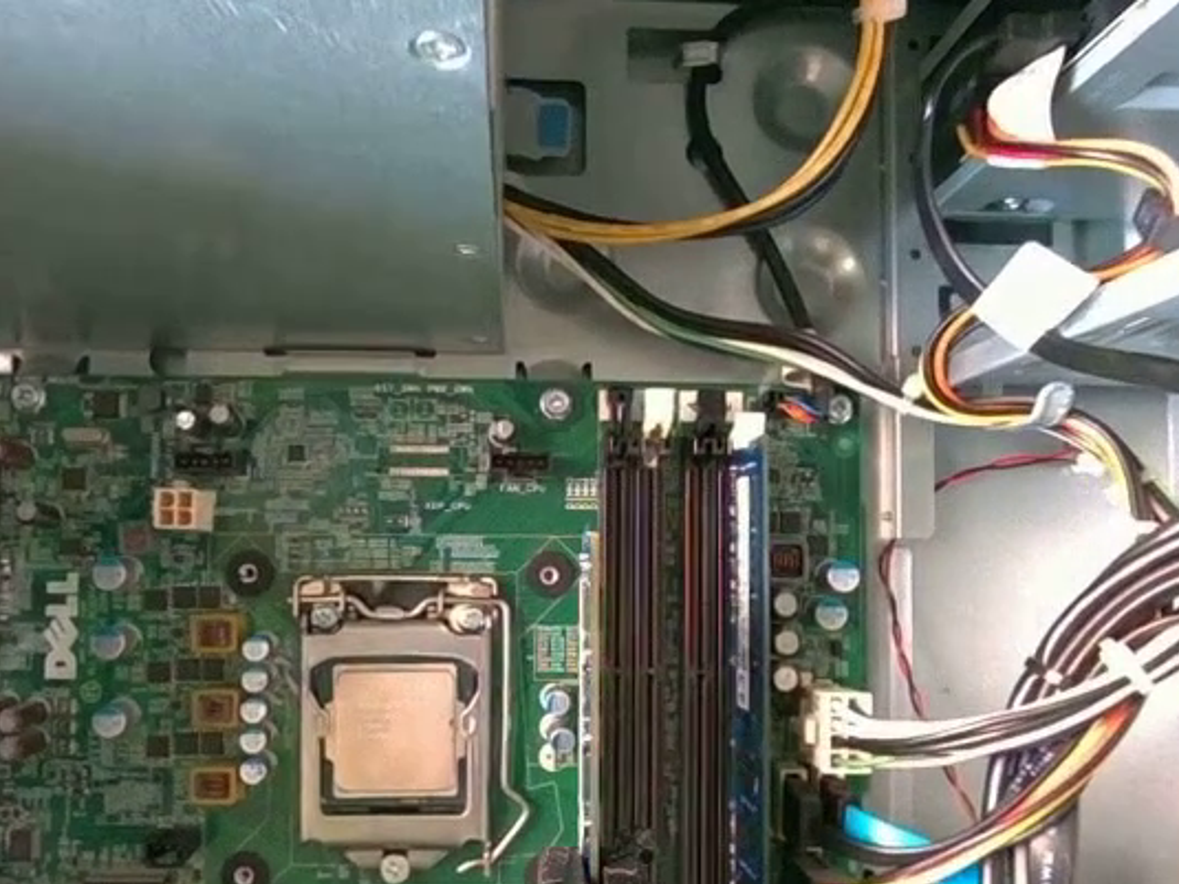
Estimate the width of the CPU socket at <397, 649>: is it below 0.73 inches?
no
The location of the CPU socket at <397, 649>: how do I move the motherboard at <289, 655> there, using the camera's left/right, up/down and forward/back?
right 1.1 inches; up 0.1 inches; back 0.1 inches
